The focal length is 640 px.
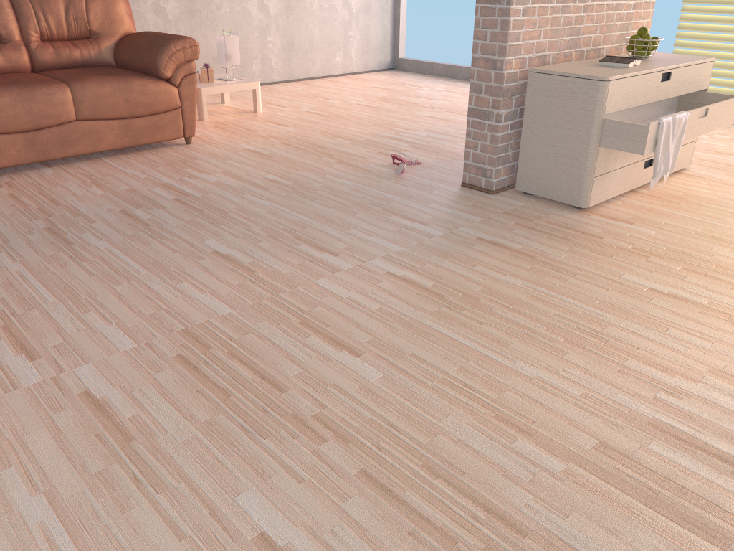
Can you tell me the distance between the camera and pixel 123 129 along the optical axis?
12.4ft

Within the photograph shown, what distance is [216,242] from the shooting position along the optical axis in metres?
2.62

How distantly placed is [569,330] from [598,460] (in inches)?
23.8

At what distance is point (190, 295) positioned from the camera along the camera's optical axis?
2.19 m

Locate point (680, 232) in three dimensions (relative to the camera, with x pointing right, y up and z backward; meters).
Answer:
(1.37, 0.19, -2.77)

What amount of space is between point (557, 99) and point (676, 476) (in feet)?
6.47

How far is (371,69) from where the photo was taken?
284 inches

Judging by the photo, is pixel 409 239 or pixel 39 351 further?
pixel 409 239

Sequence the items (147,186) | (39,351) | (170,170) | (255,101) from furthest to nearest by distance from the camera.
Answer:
(255,101) > (170,170) > (147,186) > (39,351)

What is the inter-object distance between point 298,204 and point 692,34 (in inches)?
150

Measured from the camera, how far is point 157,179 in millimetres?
3421

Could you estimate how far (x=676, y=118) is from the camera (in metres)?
2.80

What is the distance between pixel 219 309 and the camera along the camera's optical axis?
6.89ft

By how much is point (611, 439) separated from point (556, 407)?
0.52 ft

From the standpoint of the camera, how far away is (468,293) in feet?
7.28

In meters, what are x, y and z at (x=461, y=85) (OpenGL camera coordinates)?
(0.95, 1.91, -6.39)

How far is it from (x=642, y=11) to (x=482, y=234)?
196 centimetres

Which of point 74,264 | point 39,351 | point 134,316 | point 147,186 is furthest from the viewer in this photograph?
point 147,186

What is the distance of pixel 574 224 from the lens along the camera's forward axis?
9.35 feet

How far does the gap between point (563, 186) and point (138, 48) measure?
275 centimetres

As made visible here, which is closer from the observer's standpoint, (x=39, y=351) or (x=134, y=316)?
(x=39, y=351)

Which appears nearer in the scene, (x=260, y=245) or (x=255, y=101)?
(x=260, y=245)

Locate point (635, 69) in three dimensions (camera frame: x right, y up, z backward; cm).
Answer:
(125, 96, -296)
